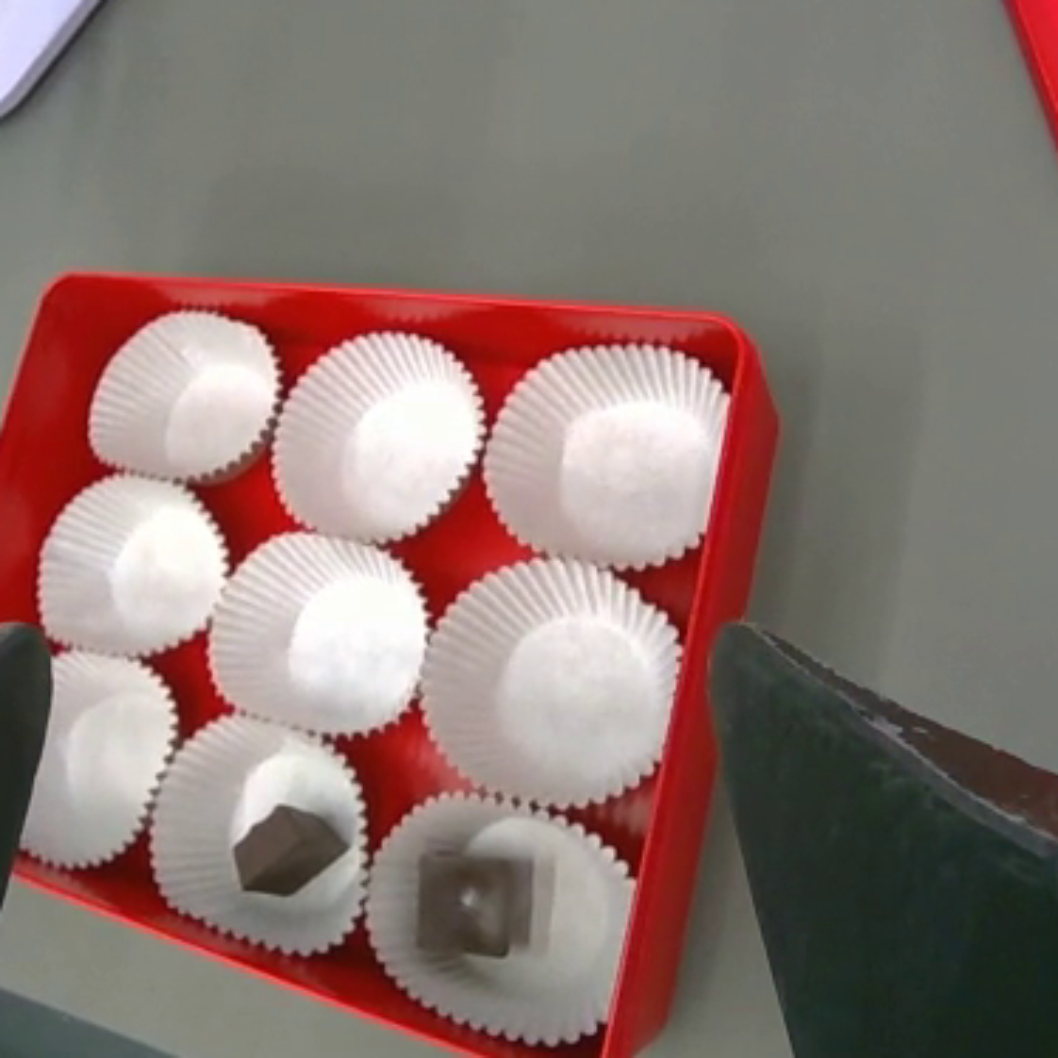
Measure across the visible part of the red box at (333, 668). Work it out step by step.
Actual size ≈ 20.5 cm
Endpoints: (276, 981), (402, 293)
Size in the image = √((402 - 276)² + (981 - 293)²) = 699 px
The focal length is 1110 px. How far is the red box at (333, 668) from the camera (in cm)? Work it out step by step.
Depth = focal length × actual size / size in the image = 1110 × 20.5 / 699 = 32.6 cm
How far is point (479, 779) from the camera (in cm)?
31.8
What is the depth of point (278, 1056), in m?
0.354
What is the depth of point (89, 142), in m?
0.491
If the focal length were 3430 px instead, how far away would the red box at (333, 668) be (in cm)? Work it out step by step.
Depth = focal length × actual size / size in the image = 3430 × 20.5 / 699 = 100.6 cm
